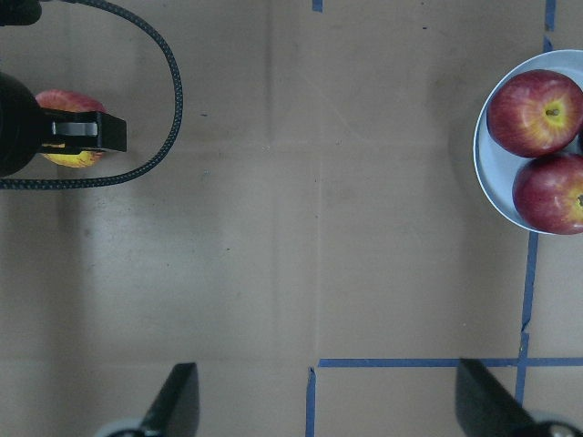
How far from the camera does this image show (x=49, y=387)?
471 millimetres

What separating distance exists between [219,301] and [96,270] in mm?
136

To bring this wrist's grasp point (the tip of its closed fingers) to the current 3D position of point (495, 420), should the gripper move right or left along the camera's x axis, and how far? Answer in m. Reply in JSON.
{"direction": "right", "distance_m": 0.044}

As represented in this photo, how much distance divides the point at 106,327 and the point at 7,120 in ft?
0.908

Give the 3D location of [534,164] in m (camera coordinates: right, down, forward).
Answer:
(0.233, -0.051, 0.413)

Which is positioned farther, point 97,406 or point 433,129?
point 97,406

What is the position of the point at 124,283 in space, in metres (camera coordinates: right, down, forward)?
(-0.187, 0.074, 0.456)

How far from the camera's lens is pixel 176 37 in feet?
1.389

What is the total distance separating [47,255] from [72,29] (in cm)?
23.5

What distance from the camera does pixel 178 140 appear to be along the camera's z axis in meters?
0.437

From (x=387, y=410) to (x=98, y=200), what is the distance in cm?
39.6

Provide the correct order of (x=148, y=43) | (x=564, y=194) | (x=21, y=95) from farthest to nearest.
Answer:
(x=148, y=43) > (x=564, y=194) > (x=21, y=95)

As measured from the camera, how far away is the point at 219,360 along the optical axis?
470mm

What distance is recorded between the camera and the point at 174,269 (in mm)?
455

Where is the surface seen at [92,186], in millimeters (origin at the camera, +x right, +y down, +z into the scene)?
(-212, -31, 436)

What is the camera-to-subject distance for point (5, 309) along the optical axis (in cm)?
45.8

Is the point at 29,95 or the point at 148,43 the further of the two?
the point at 148,43

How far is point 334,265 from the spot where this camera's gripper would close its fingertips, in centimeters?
30.1

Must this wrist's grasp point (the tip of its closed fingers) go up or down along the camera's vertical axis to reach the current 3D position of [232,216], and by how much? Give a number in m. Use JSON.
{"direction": "up", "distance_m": 0.059}

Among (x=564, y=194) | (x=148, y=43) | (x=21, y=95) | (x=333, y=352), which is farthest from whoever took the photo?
(x=333, y=352)

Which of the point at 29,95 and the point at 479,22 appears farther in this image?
the point at 479,22

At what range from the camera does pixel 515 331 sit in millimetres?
473

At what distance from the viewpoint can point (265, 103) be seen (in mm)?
434

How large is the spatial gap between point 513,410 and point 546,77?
1.164 feet

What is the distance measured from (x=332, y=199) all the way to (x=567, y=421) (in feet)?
1.245

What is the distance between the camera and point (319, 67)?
0.430m

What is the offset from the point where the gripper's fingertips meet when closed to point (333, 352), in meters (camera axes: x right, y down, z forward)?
(0.030, 0.094, 0.312)
